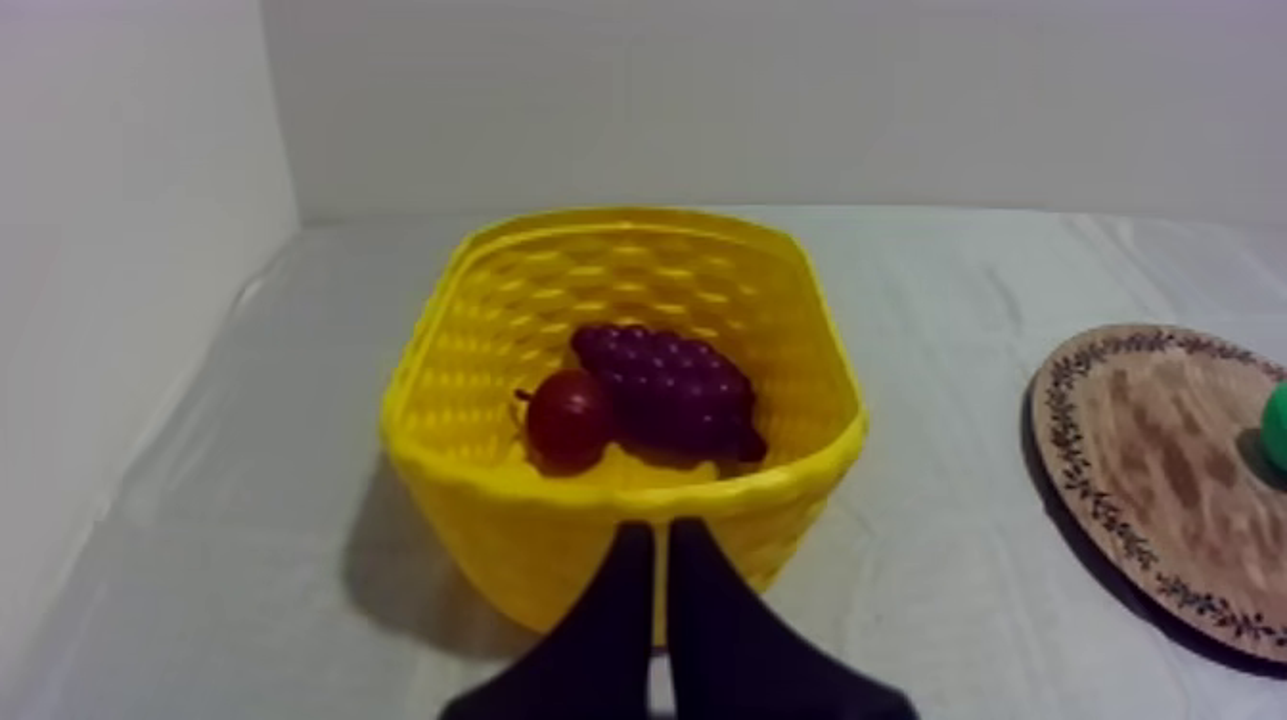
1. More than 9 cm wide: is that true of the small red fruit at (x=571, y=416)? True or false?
False.
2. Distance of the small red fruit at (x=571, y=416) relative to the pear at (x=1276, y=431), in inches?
17.7 in.
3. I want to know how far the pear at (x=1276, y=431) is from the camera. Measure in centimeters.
34.9 cm.
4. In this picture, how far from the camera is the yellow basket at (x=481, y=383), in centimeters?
39.3 cm.
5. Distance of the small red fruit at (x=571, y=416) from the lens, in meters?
0.382 m.
